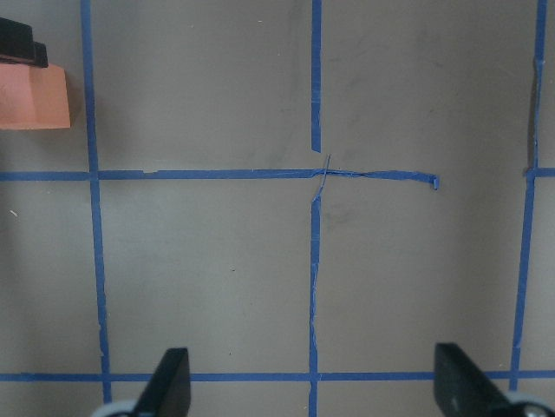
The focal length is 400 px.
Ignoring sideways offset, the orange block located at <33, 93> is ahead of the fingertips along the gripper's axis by 9 inches.
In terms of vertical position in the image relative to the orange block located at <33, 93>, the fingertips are further down.
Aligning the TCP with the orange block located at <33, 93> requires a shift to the left.
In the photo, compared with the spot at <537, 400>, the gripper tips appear higher.
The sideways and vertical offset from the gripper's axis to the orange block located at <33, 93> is 10 inches left and 6 inches up.
